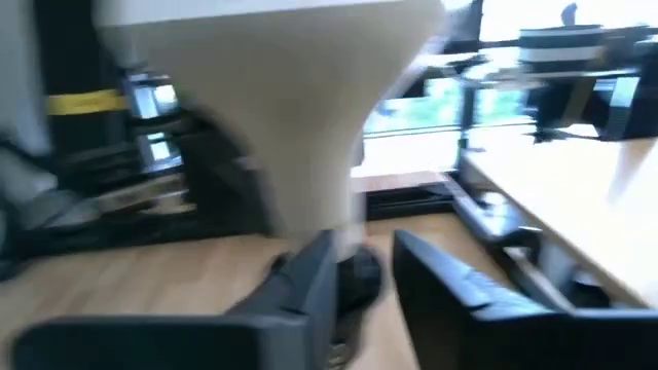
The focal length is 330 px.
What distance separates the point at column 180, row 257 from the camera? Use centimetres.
51.4 centimetres.

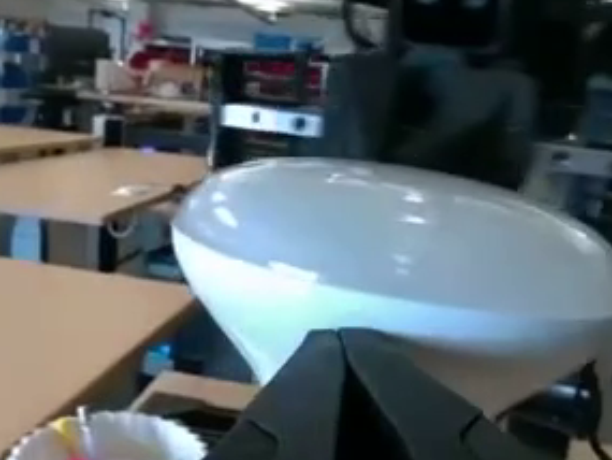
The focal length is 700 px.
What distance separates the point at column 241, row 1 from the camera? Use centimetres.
539.1 centimetres.

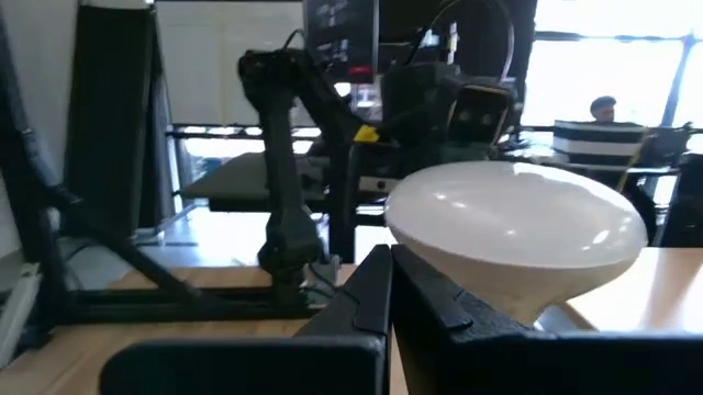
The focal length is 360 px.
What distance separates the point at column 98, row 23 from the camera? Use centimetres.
235.3 centimetres.

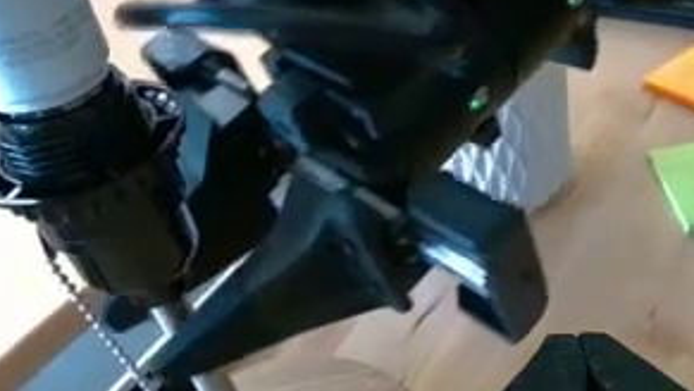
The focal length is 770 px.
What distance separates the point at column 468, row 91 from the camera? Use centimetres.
25.8 centimetres.

